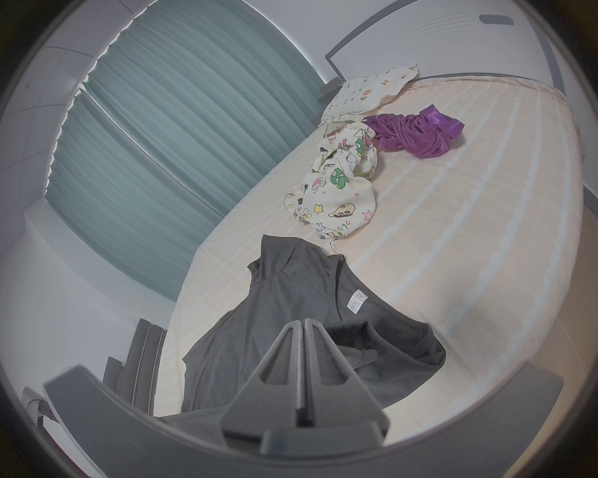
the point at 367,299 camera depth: 20.5 cm
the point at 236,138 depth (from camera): 130.2 cm
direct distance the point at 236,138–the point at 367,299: 164.9 cm
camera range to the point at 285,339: 7.3 cm
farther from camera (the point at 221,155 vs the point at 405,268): the point at 221,155
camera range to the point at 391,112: 49.3 cm
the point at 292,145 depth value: 149.4 cm
